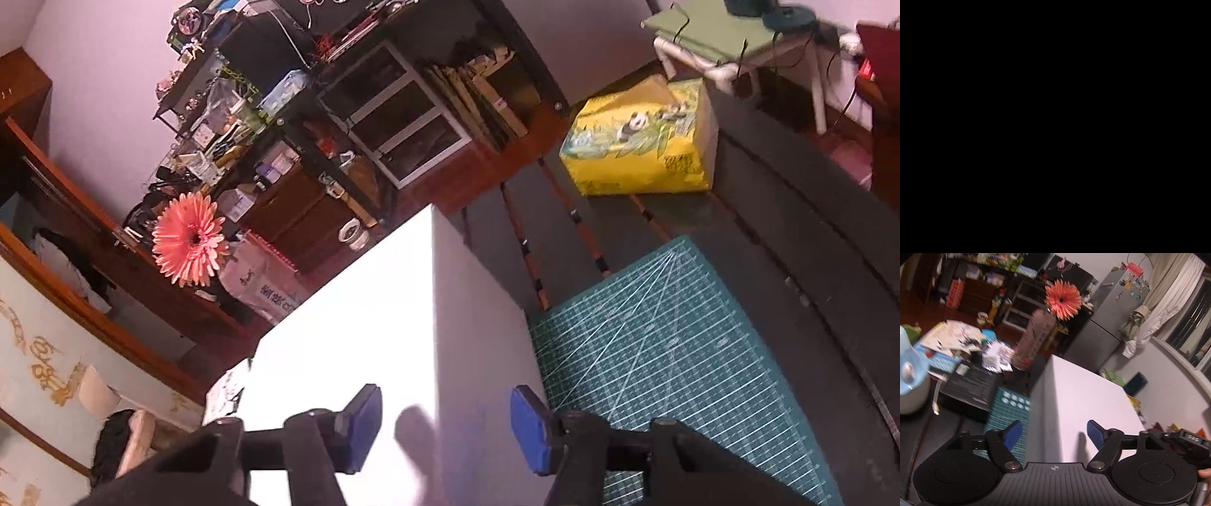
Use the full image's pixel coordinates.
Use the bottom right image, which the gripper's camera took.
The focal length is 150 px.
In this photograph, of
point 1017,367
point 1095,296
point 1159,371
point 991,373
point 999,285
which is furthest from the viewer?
point 1095,296

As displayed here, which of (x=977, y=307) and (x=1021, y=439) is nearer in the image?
(x=1021, y=439)

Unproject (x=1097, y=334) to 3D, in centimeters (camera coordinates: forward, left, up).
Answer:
(156.4, -49.3, 64.4)

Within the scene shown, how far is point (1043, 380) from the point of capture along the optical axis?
306mm

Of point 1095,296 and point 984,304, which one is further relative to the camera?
point 1095,296

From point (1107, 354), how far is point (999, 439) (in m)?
1.87

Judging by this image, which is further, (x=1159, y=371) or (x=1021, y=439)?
(x=1159, y=371)

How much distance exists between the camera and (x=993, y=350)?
39.3 centimetres

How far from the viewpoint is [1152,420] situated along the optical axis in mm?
1012

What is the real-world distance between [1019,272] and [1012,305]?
57.9 centimetres

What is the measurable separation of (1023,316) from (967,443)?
1984 mm

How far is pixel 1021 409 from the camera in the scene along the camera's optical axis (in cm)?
31.9

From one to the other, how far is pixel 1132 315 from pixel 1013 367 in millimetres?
1449

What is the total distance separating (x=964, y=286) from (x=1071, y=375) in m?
1.94

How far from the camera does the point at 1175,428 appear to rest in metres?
0.63

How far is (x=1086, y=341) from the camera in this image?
164.0 cm

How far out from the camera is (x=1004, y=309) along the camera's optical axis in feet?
4.81

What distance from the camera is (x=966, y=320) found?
1.34m

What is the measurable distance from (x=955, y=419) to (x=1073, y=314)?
34.0 cm

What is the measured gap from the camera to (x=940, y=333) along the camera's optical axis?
26.8 cm

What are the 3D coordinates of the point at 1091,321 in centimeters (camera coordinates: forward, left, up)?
(146.5, -40.1, 75.3)

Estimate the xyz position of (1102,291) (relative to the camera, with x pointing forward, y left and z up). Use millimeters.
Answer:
(1425, -579, 1217)

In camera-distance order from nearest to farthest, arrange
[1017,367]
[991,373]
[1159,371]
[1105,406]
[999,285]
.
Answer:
[1105,406] < [991,373] < [1017,367] < [1159,371] < [999,285]
